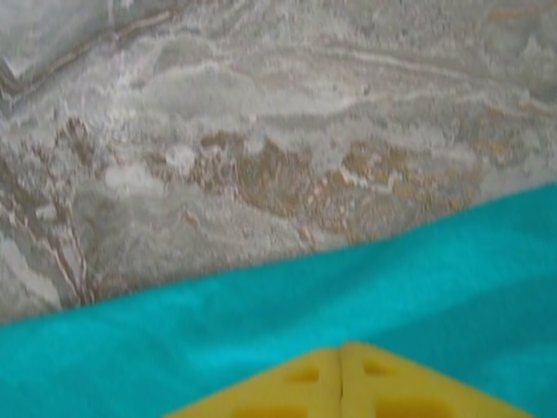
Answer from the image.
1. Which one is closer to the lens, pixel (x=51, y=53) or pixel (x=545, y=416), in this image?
Pixel (x=545, y=416).
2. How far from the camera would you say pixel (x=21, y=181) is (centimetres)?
About 29.5 cm.
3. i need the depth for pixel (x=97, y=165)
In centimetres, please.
About 26.3 cm.
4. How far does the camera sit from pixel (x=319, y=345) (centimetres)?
About 18.5 cm.
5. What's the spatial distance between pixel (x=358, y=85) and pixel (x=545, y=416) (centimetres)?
About 12.4 cm.
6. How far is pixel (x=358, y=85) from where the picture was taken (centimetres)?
About 18.8 cm.
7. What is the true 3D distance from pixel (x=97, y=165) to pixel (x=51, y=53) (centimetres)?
About 7.6 cm.
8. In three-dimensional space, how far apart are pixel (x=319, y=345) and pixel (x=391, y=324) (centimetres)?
About 2.9 cm.
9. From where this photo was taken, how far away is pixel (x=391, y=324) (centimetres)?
About 17.0 cm.
